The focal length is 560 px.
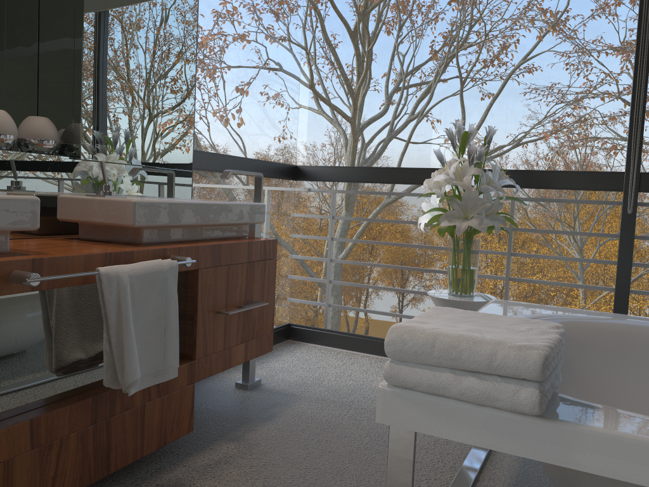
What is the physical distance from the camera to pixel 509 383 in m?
1.04

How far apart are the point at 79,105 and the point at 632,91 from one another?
238cm

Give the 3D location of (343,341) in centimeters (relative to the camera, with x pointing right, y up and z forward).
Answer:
(11, -61, 334)

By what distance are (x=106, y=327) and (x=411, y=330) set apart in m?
0.84

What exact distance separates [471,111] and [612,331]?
3322 millimetres

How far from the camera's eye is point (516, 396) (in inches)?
40.4

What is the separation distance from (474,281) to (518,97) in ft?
8.95

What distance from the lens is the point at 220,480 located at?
1.74 m

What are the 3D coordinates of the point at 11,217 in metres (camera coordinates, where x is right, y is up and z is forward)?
(-0.76, 0.05, 1.37)

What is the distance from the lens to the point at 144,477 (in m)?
1.74

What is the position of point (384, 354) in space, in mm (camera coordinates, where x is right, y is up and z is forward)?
(344, -670, 3224)

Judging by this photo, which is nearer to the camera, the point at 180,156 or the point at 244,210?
the point at 244,210

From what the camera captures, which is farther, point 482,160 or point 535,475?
point 482,160

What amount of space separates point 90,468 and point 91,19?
1.49 metres

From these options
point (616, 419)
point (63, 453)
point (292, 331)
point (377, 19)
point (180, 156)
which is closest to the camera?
point (616, 419)

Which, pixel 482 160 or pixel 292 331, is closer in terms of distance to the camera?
pixel 482 160

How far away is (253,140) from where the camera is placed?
5.33 m

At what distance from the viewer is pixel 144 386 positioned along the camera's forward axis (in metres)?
1.61

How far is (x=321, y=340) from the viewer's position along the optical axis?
341 cm

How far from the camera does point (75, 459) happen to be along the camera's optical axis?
152 cm

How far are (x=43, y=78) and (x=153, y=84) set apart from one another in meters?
0.40

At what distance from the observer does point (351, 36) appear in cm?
1509

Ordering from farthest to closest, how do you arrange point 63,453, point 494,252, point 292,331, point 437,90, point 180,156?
point 494,252 > point 437,90 > point 292,331 > point 180,156 > point 63,453
